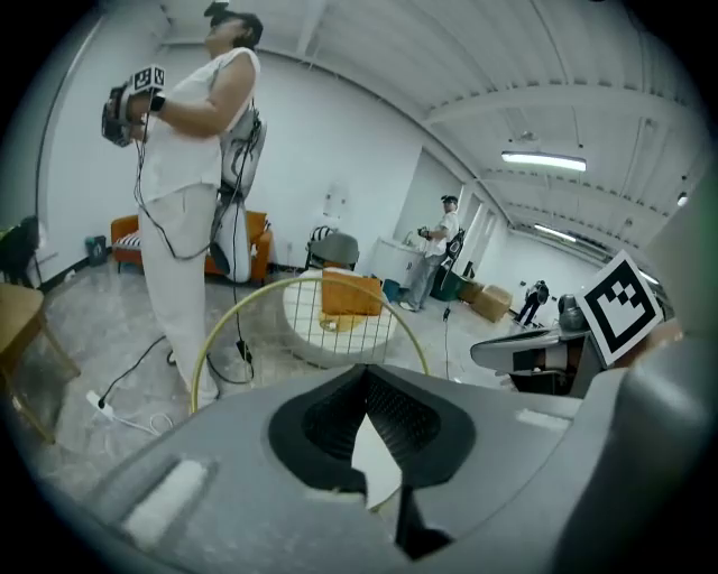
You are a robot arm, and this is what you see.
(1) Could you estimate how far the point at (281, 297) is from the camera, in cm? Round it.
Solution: 160 cm
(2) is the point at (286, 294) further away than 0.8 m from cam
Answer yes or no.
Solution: yes
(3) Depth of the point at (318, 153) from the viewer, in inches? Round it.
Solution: 69 in
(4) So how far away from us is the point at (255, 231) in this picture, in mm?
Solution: 1693 mm
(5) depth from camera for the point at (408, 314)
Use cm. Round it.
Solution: 219 cm
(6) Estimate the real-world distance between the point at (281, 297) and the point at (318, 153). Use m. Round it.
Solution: 1.78 m
